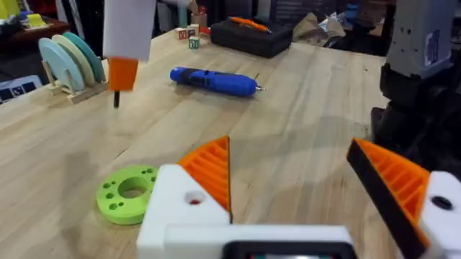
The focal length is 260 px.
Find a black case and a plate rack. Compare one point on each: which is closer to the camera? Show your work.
Black case: pixel (252, 36), depth ≈ 79.6 cm
Plate rack: pixel (76, 96), depth ≈ 54.2 cm
Comparison: 54.2 < 79.6
Answer: plate rack
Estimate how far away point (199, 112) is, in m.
0.53
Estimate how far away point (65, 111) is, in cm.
52.1
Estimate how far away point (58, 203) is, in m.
0.34
